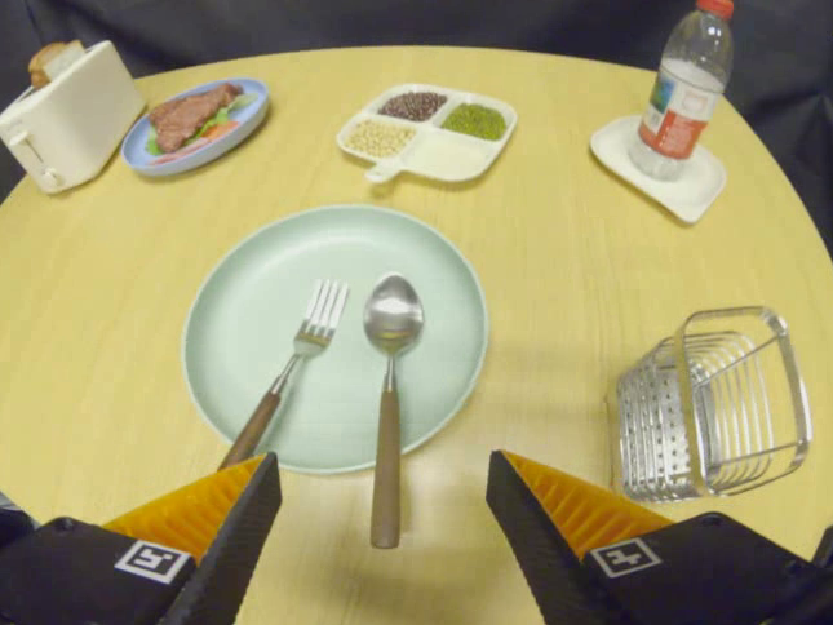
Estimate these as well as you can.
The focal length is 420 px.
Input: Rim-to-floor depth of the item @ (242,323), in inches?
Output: 0.8
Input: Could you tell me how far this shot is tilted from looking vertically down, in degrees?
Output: 28
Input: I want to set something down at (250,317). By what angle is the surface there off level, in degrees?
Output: 3
